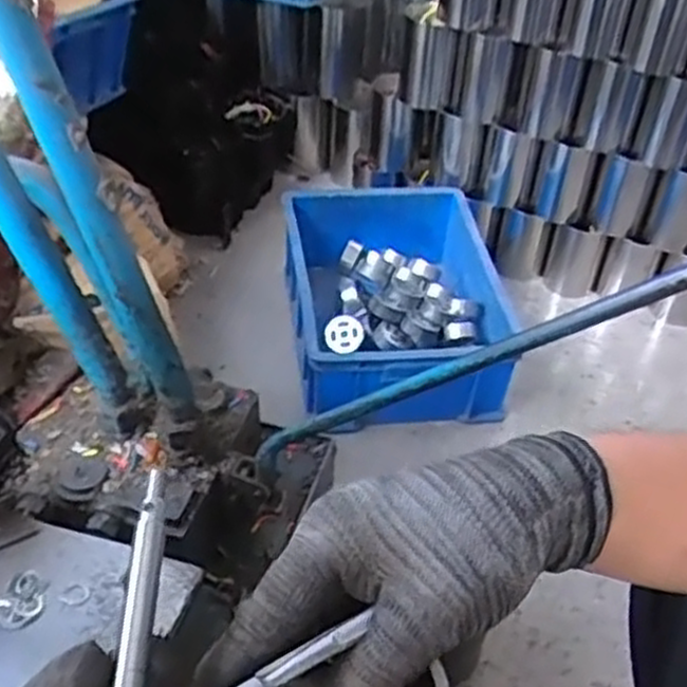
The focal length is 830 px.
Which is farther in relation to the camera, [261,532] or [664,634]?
[261,532]

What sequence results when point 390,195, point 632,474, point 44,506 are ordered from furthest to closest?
point 390,195 → point 44,506 → point 632,474

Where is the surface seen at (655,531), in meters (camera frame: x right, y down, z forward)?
(0.133, 0.080, 0.343)

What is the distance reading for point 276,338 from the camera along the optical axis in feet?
4.286

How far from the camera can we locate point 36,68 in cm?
45.2

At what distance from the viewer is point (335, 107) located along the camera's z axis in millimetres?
1549

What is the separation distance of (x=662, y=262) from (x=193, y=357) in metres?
0.748

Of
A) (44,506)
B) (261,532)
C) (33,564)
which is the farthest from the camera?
(261,532)

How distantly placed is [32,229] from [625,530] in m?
0.401

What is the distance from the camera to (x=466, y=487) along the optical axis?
32.0cm

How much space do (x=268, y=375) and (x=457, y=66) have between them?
0.548 meters

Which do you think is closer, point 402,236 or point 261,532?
point 261,532

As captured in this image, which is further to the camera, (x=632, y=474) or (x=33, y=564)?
(x=33, y=564)

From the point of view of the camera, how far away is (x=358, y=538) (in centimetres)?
31.1

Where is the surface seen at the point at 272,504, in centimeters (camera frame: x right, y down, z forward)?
(-5.7, 13.0, 66.3)

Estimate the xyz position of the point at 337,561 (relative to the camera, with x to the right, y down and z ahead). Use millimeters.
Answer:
(-2, 83, 309)

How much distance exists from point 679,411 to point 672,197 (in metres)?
0.320

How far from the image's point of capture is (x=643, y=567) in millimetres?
356

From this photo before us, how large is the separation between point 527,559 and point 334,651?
82 mm

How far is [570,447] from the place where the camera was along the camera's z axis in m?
0.339

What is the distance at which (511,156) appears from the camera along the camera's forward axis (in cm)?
132.9

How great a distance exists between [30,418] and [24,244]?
0.197 meters

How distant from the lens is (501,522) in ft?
1.020
